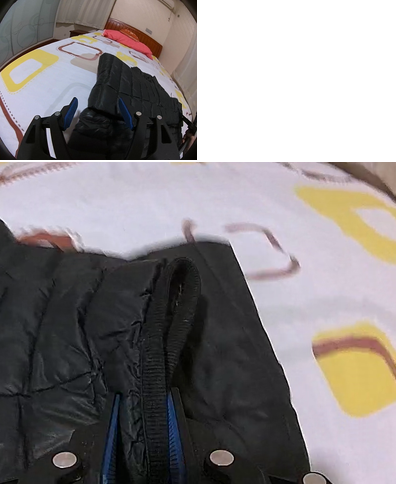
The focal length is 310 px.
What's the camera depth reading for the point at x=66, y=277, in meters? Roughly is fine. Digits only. 0.22
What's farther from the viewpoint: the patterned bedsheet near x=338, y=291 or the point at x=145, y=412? patterned bedsheet near x=338, y=291
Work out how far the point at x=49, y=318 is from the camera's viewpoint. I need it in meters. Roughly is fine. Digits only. 0.18
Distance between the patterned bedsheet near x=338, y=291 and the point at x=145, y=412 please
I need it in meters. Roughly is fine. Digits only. 0.24
